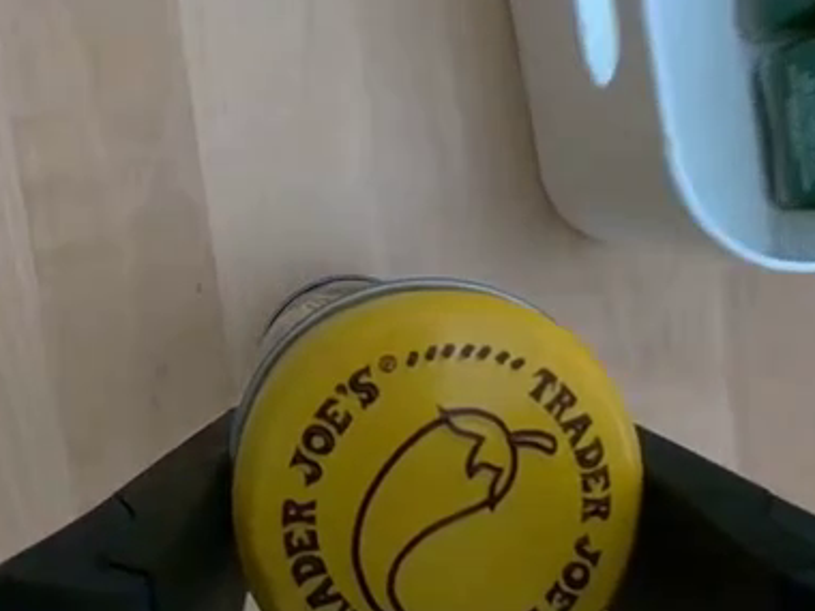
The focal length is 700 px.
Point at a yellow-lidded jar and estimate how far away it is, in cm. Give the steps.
Pixel: (438, 483)
Endpoints: (233, 481), (640, 499)
Size in pixels = √((640 - 233)² + (499 - 481)²) = 407 px
Real size ≈ 4.7 cm
Depth = focal length · real size / size in pixels = 700 · 4.7 / 407 = 8.1 cm
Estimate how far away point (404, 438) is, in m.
0.076
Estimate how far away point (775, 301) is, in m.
0.198
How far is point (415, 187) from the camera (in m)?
0.189
